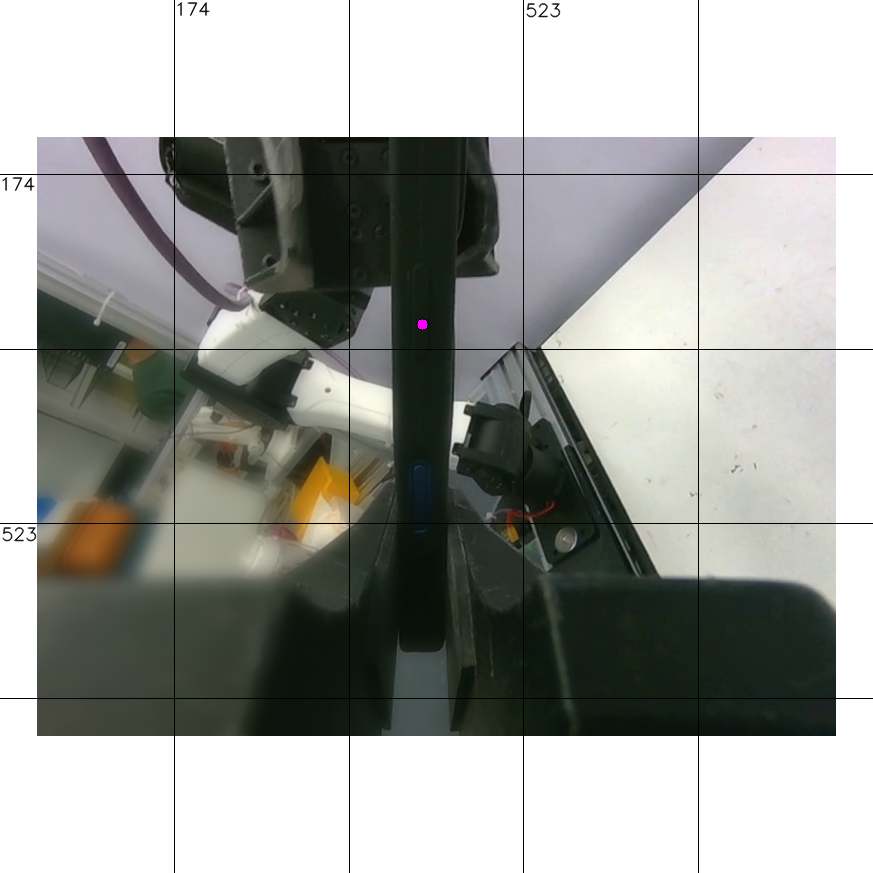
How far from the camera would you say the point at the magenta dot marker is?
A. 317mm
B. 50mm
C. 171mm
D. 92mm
D
